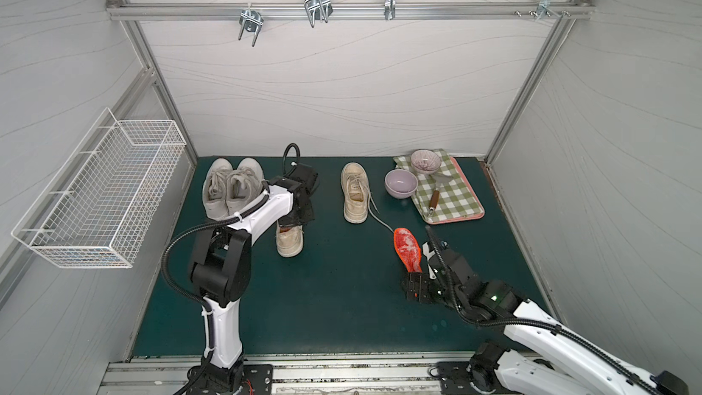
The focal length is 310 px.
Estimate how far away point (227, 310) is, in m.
0.548
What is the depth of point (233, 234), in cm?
54.2
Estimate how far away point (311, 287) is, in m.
0.910
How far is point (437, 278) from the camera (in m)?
0.618
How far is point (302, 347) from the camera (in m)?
0.808
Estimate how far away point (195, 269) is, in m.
0.533
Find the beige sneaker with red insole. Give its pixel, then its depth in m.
(354, 176), 1.079 m
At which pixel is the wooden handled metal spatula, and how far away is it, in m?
(440, 180), 1.136 m
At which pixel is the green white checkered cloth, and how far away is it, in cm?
(449, 202), 109.6 cm
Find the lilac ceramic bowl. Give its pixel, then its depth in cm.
(400, 183), 112.5 cm
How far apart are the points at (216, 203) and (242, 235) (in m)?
0.504
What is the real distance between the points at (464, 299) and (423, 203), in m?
0.536
